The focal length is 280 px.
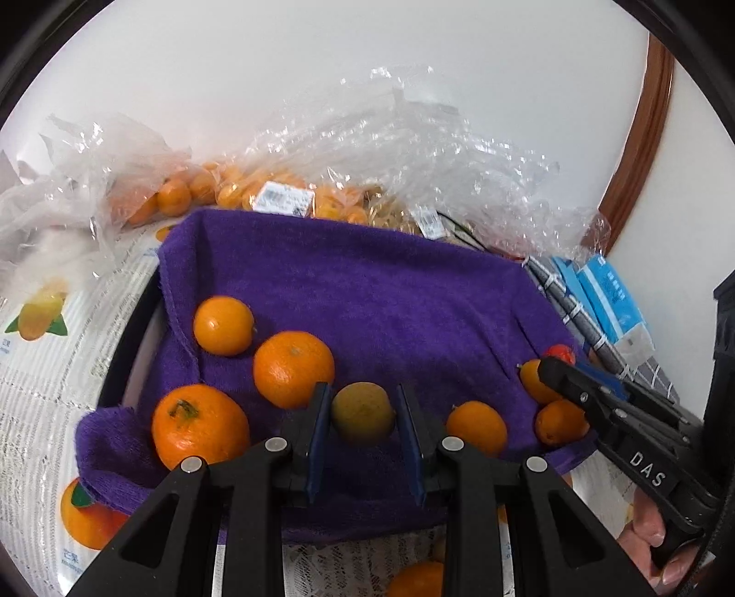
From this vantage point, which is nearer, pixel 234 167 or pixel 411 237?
pixel 411 237

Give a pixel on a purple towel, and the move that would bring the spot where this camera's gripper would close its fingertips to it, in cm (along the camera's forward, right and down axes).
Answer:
(367, 294), offset (8.7, 0.4, -5.4)

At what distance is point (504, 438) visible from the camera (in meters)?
0.127

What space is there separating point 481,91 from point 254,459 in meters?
0.462

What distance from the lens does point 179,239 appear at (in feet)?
0.516

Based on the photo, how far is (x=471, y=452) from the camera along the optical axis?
2.80 inches

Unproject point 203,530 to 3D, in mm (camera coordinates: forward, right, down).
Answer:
(47, -40, 53)

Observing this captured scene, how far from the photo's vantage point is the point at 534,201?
40.2 centimetres

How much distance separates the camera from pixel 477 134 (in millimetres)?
325

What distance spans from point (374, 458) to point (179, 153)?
0.339m

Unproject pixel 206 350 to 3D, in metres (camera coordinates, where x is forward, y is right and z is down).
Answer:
(0.133, -0.082, 0.017)

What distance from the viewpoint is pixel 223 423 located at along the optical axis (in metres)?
0.092

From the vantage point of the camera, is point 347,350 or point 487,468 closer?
point 487,468

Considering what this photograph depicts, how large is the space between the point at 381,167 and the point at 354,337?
0.748 feet

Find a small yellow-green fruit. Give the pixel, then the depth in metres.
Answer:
(363, 412), 0.104 metres

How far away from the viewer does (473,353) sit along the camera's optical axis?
20.0cm

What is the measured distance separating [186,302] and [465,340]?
0.195 metres

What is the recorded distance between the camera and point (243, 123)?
26.5 cm

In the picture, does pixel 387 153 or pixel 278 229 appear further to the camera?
pixel 387 153

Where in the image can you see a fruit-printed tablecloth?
(50, 349)
